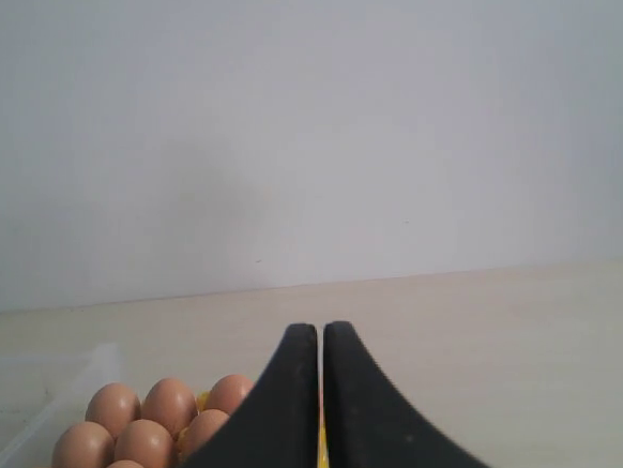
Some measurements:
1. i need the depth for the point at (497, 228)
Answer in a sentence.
The point at (497, 228) sits 68.9cm from the camera.
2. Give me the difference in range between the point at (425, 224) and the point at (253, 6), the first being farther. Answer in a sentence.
The point at (425, 224) sits deeper in the scene than the point at (253, 6), by 9.3cm.
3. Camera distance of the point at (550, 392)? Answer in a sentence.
The distance from the camera to the point at (550, 392) is 46.9cm.
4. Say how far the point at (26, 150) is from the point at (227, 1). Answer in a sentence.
The point at (26, 150) and the point at (227, 1) sit about 32.2cm from each other.
